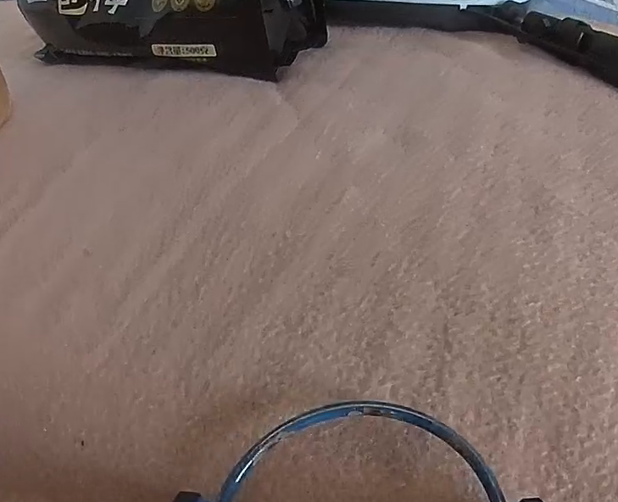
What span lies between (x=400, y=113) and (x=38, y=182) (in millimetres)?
179

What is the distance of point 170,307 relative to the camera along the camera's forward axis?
0.168 meters

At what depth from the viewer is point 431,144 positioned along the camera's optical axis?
0.744 ft

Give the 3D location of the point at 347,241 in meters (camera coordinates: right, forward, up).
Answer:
(0.014, 0.183, 0.003)

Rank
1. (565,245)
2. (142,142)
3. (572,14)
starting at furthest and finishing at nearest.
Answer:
(572,14) > (142,142) > (565,245)

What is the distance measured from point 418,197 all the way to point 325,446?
0.108 meters

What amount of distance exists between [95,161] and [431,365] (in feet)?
0.610

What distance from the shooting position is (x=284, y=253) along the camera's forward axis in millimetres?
180

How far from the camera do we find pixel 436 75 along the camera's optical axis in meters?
0.280

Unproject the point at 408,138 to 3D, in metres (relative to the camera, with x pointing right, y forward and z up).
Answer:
(0.044, 0.231, 0.052)

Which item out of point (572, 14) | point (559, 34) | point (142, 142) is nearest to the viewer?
point (142, 142)

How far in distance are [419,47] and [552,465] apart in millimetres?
266

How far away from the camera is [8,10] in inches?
19.87

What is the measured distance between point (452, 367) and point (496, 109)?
0.161 m

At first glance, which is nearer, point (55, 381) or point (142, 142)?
point (55, 381)

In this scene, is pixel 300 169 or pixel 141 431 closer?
pixel 141 431

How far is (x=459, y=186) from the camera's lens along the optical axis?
0.671 ft

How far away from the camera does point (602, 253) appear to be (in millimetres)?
175

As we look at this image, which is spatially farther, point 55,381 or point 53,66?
point 53,66

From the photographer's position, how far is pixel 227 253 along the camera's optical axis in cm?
18.3

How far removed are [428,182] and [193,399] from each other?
0.409 ft

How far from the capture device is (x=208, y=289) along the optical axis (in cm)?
17.2

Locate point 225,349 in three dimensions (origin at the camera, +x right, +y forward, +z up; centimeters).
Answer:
(-2.5, 15.4, -2.9)
